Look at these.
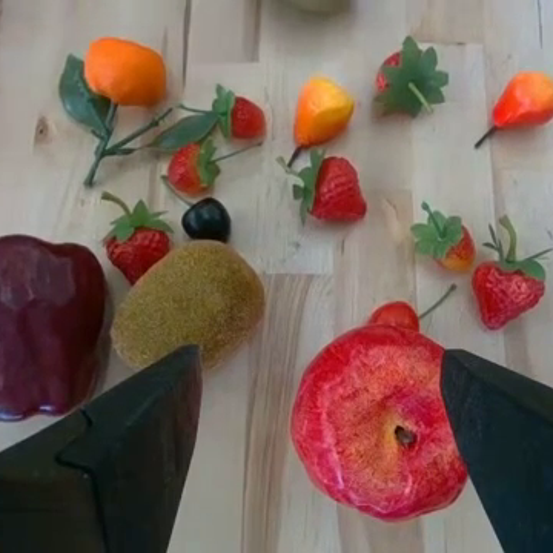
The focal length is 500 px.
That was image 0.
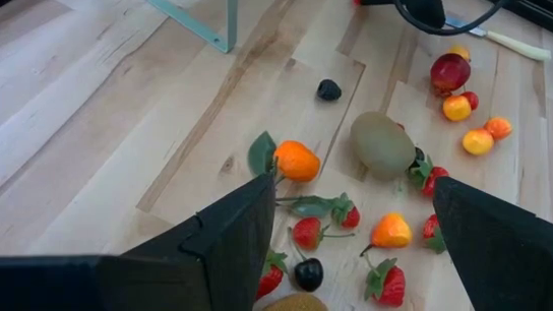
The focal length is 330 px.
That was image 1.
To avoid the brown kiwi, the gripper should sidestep left.
